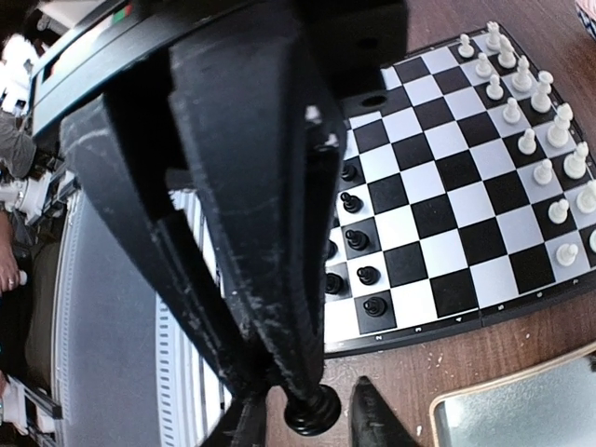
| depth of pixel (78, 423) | 413 millimetres |
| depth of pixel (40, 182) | 767 millimetres |
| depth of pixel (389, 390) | 226 millimetres |
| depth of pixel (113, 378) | 388 millimetres |
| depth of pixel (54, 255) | 661 millimetres |
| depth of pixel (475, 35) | 264 millimetres |
